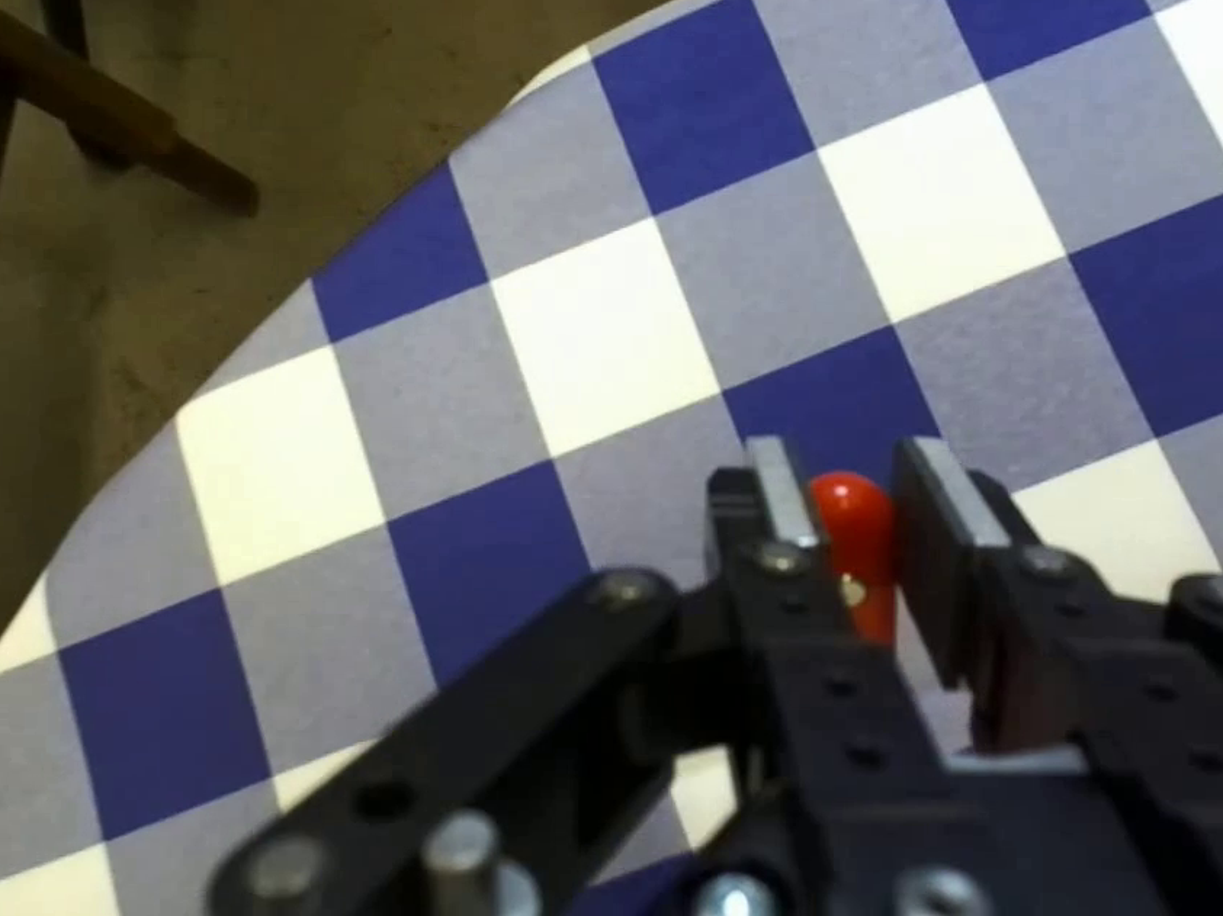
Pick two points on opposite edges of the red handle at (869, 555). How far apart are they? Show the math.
Physical size ≈ 2.6 cm
Edge pixels: (842, 472), (896, 637)
Size in the image = √((896 − 842)² + (637 − 472)²) = 174 px
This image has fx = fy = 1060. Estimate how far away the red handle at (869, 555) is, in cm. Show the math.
Distance from the camera = focal length × physical size / size in the image = 1060 × 2.6 / 174 = 15.8 cm
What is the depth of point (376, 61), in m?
1.06
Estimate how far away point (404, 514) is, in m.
0.24
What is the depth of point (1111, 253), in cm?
23.1
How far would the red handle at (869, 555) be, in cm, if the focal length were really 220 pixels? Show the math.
Distance from the camera = focal length × physical size / size in the image = 220 × 2.6 / 174 = 3.3 cm
